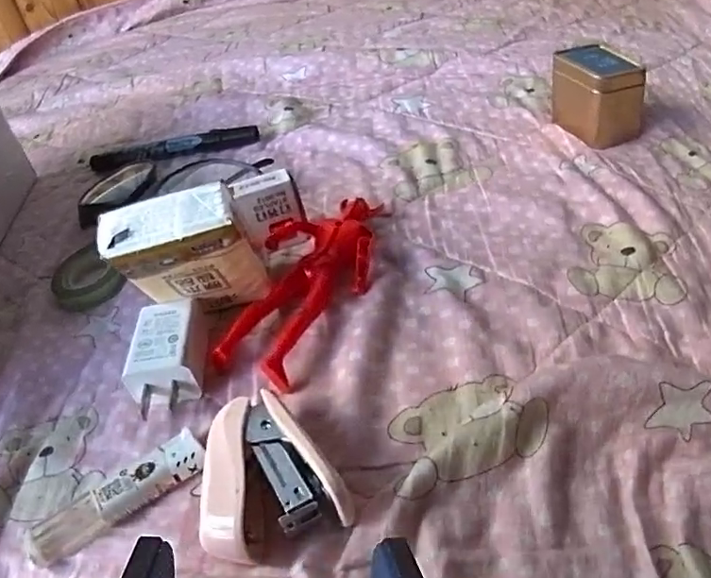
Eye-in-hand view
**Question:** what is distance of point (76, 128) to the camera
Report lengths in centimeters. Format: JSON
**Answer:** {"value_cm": 48.8}

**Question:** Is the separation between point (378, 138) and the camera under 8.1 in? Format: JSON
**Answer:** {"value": false}

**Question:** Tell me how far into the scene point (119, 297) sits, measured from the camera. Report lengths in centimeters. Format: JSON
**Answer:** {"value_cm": 28.9}

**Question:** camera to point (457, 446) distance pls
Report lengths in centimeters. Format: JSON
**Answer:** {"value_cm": 18.7}

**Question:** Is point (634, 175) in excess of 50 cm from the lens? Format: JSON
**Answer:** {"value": false}

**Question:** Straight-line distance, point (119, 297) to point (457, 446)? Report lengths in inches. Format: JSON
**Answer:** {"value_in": 7.7}

